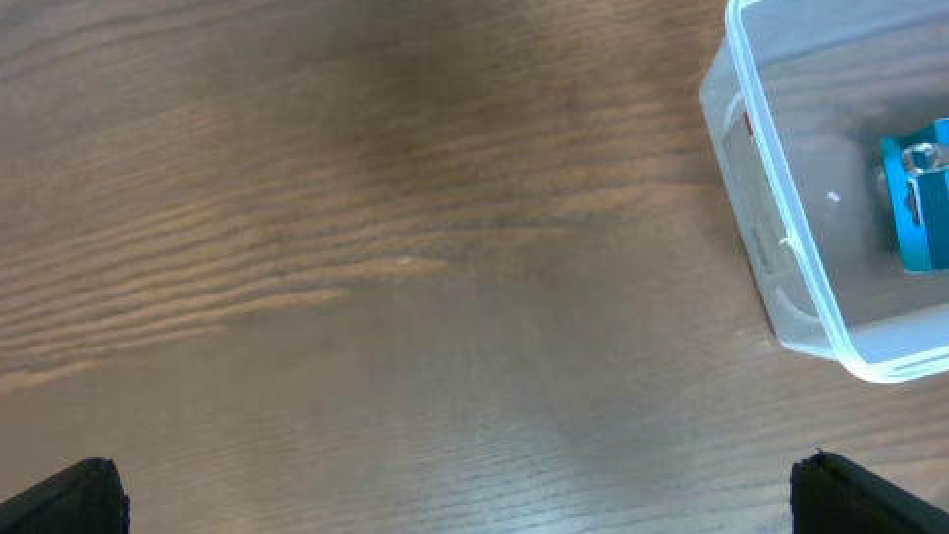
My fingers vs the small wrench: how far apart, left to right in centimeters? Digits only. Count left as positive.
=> -22.8
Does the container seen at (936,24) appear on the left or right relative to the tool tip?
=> right
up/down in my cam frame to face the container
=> up
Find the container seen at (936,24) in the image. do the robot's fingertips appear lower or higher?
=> lower
